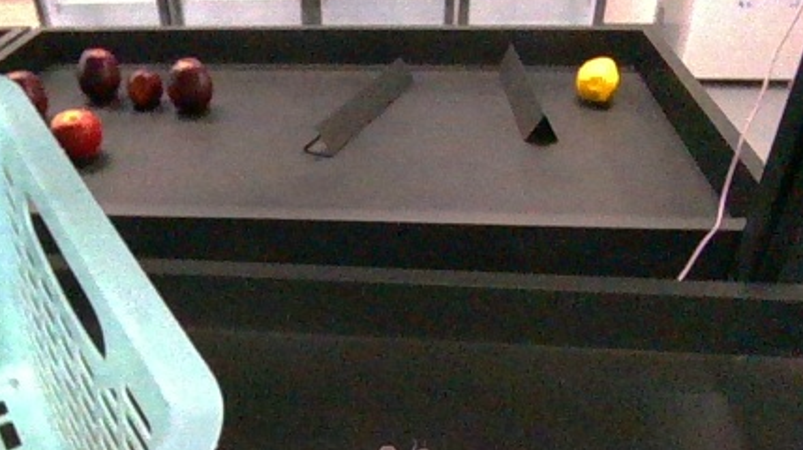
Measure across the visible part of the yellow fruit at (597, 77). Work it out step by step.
True size ≈ 8.2 cm
Edge pixels: (597, 57), (597, 107)
Size in the image = 107 - 57 = 50 px
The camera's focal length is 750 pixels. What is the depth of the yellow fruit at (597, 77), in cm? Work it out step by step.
Distance = focal length × true size / size in the image = 750 × 8.2 / 50 = 123.0 cm
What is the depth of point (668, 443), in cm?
61.7
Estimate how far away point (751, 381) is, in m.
0.673
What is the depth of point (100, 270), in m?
0.273
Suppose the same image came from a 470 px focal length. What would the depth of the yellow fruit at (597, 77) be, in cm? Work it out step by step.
Distance = focal length × true size / size in the image = 470 × 8.2 / 50 = 77.1 cm
